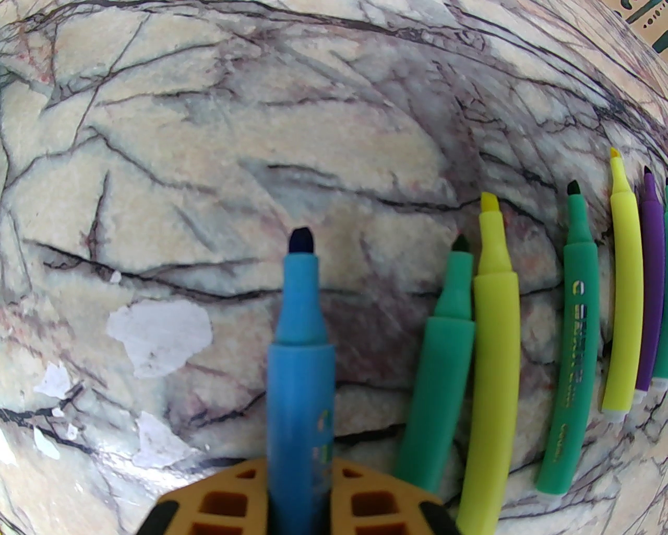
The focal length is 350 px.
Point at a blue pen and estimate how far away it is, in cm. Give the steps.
Position in the image: (300, 359)
Opposite edges: (267, 380), (334, 381)
Apparent span = sqrt((334 - 267)^2 + (381 - 380)^2) = 67 px
True span ≈ 1.4 cm
Distance from the camera = focal length * true span / apparent span = 350 * 1.4 / 67 = 7.3 cm
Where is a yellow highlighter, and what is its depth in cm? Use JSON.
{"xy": [494, 285], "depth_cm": 9.0}
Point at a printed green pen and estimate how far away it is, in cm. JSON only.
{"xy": [444, 364], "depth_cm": 8.6}
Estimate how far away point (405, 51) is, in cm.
11.5
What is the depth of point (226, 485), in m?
0.068
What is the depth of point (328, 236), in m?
0.105
